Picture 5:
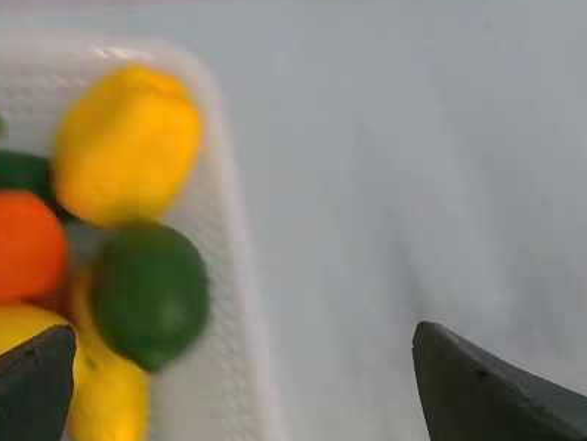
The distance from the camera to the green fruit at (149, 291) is 28 cm.
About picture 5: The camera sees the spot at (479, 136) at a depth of 54 cm.
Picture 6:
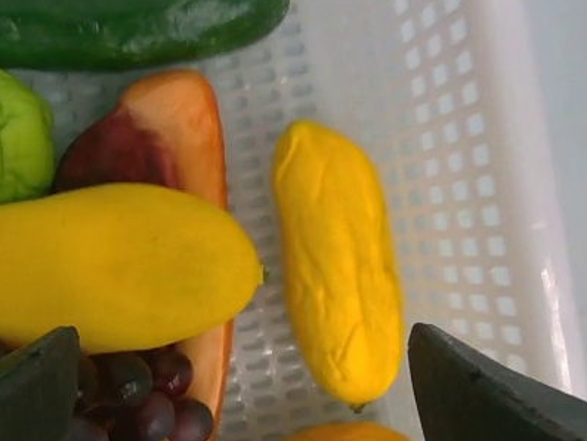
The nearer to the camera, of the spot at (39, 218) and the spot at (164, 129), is the spot at (39, 218).
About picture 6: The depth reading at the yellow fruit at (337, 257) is 23 cm.
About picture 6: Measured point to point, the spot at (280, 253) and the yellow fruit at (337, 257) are 5 cm apart.
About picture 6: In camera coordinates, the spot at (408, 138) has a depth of 23 cm.
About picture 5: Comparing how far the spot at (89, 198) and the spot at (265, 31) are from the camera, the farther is the spot at (265, 31).
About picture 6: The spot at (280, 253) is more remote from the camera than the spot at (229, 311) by 7 cm.
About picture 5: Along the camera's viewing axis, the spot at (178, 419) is 35 cm out.
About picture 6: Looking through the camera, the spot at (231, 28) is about 25 cm away.
